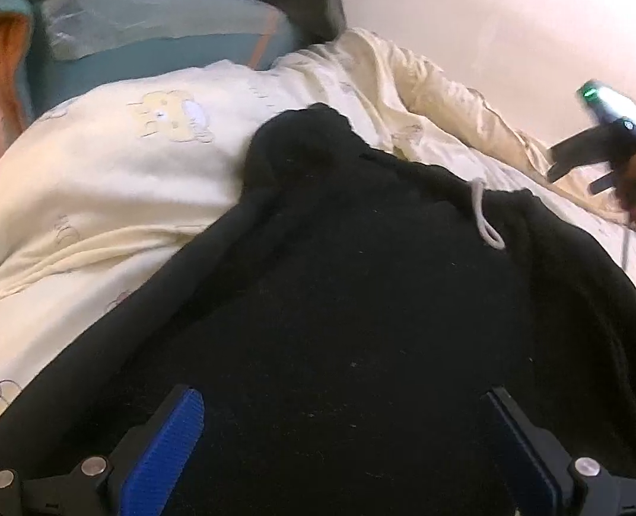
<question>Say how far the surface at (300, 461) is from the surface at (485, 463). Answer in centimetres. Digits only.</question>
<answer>9.0</answer>
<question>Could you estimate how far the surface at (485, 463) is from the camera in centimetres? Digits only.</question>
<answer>14.1</answer>
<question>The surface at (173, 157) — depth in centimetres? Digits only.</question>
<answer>21.2</answer>
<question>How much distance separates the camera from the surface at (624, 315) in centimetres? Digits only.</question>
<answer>25.1</answer>
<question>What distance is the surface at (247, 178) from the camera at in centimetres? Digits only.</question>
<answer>25.1</answer>
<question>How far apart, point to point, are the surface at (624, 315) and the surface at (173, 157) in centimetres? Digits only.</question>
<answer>39.4</answer>
